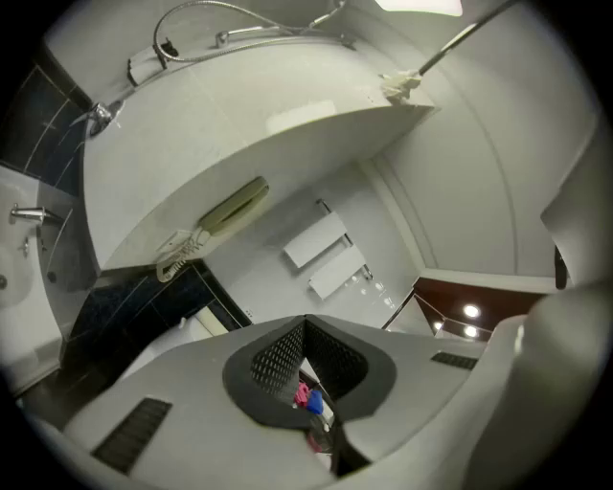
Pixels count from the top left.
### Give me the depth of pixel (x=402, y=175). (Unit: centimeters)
Its depth is about 77.4 cm.

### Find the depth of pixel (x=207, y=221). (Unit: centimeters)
Close to 33.7 cm.

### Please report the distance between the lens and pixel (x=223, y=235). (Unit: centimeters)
Roughly 63.4 cm.

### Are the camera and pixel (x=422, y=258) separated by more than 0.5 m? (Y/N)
Y

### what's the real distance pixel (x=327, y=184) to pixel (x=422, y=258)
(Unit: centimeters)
Around 99.2 cm, point to point.

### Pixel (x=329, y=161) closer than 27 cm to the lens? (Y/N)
N

